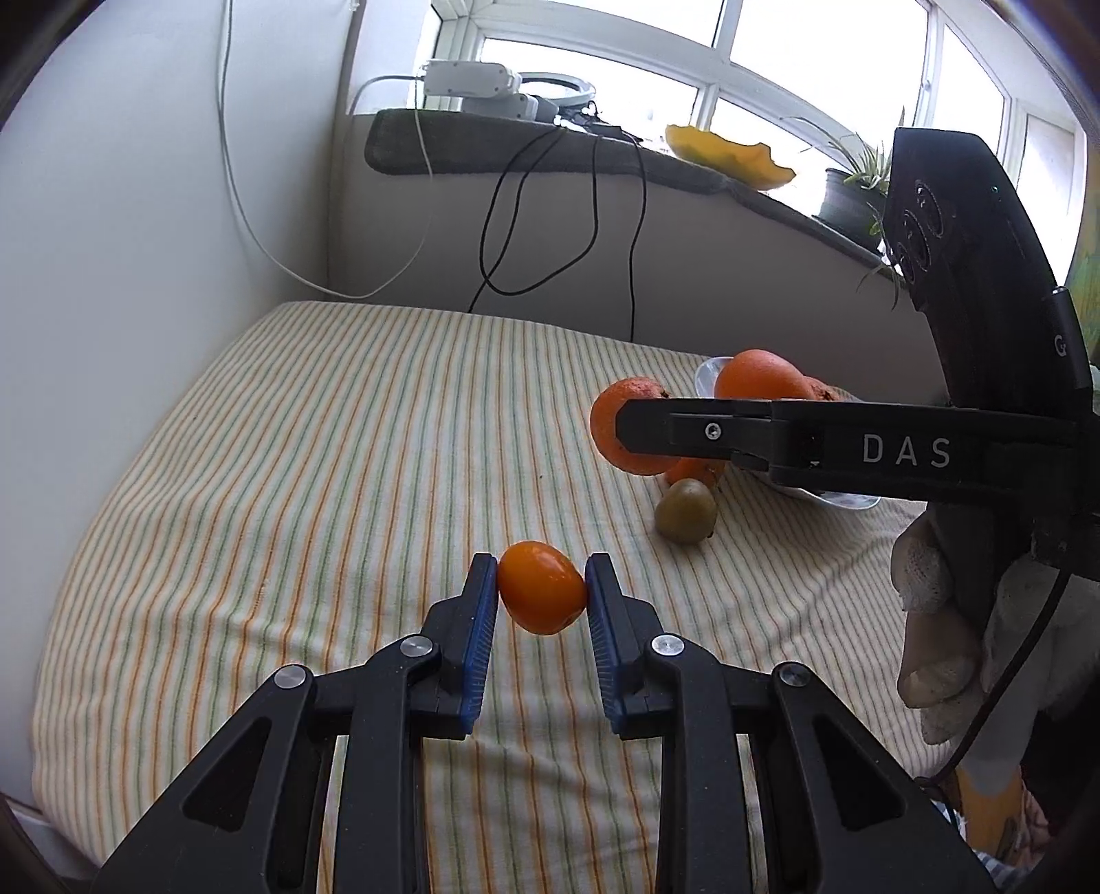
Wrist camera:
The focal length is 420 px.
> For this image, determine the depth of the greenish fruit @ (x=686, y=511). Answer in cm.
roughly 20.4 centimetres
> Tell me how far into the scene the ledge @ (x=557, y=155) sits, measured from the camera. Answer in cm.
roughly 38.0 centimetres
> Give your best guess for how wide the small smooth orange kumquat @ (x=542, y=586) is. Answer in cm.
roughly 2.3 centimetres
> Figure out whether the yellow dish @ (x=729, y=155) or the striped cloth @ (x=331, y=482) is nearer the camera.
the striped cloth
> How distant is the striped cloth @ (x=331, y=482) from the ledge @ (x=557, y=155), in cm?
roughly 41.1 centimetres
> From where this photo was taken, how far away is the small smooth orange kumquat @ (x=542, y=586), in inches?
roughly 4.3 inches
